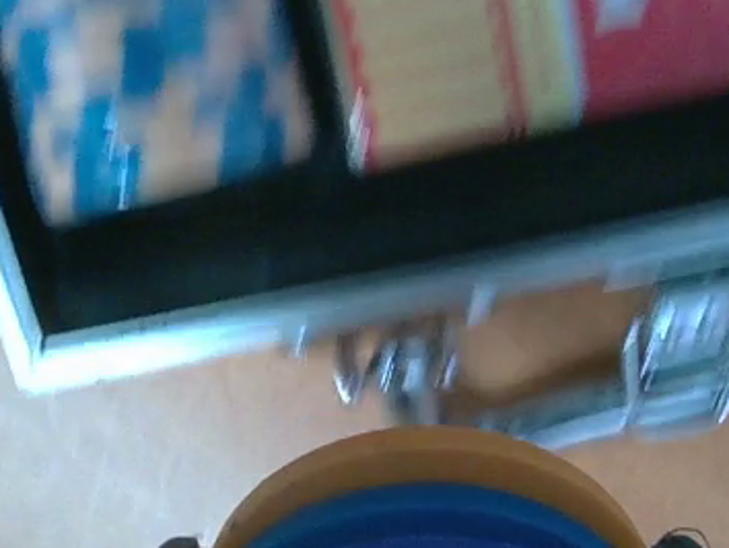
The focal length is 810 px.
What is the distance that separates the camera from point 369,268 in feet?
0.389

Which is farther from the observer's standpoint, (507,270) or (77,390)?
(77,390)

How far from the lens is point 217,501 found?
0.161 m

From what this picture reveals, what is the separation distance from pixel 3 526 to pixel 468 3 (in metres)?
0.133

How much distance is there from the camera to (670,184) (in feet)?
0.387

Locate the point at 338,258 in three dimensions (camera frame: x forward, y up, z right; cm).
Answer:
(11.9, 0.2, -0.4)

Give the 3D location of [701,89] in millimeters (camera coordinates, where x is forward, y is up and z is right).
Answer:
(118, 28, 50)

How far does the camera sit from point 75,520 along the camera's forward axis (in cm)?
16.3

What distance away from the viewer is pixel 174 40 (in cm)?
10.1

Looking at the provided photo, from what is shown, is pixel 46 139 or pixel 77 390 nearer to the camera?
pixel 46 139

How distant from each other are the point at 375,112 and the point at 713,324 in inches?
2.53

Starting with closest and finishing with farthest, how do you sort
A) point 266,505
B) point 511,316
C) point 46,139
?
point 266,505
point 46,139
point 511,316

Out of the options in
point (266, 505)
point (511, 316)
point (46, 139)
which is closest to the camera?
point (266, 505)

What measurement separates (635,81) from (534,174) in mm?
20

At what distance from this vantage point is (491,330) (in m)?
0.154

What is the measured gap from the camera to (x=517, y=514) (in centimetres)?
6.9

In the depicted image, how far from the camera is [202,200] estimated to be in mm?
122

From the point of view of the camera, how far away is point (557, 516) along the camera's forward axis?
71mm

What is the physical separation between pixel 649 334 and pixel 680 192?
0.086ft

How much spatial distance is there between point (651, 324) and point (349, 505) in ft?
0.255

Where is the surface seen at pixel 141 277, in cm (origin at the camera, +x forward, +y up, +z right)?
(12.1, 0.0, -3.3)

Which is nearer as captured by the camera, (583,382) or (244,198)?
(244,198)
